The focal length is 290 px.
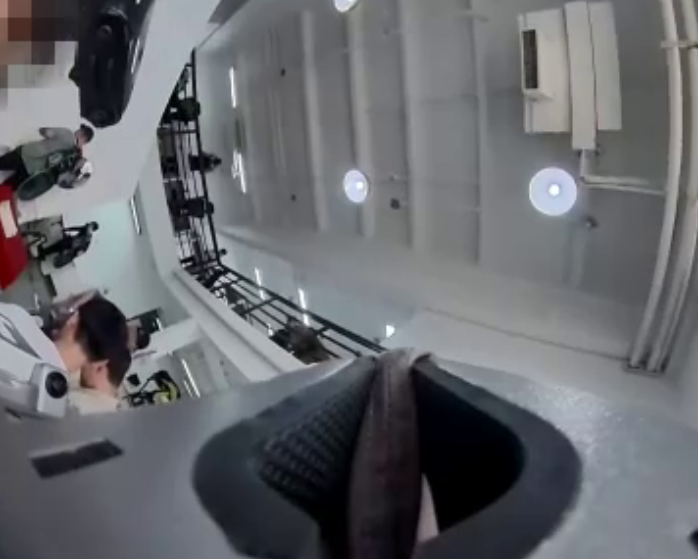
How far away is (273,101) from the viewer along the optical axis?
686.5 cm

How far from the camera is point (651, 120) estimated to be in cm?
198.0

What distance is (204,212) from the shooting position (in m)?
6.313

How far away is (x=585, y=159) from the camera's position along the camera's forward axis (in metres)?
2.341

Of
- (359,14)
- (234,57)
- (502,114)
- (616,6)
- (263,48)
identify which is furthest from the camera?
(234,57)

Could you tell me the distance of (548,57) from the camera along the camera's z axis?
2065mm

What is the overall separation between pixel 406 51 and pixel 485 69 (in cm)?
152.8

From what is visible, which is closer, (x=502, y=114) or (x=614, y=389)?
(x=614, y=389)

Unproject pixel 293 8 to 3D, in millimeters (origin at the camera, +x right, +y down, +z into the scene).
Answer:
(-1507, -6016, 5020)

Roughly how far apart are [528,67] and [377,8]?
376.2 cm

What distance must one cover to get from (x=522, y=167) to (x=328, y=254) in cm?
411.8

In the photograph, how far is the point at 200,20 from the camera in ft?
11.022

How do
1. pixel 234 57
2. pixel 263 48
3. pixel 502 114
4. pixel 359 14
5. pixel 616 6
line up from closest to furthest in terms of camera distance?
1. pixel 616 6
2. pixel 502 114
3. pixel 359 14
4. pixel 263 48
5. pixel 234 57

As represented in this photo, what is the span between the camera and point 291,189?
25.068 ft

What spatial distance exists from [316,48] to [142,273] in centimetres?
658.7

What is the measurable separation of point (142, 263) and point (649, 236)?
9.243 metres

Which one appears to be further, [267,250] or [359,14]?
[267,250]

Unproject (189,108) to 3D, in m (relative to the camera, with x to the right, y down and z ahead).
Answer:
(-3.439, -3.336, 5.197)

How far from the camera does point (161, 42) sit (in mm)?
3118

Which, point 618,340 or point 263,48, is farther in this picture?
point 263,48

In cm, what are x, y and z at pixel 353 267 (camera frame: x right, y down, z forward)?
(8.7, -21.4, 555.7)

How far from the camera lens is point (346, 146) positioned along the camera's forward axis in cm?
584.5

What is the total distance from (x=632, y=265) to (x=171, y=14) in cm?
725.7
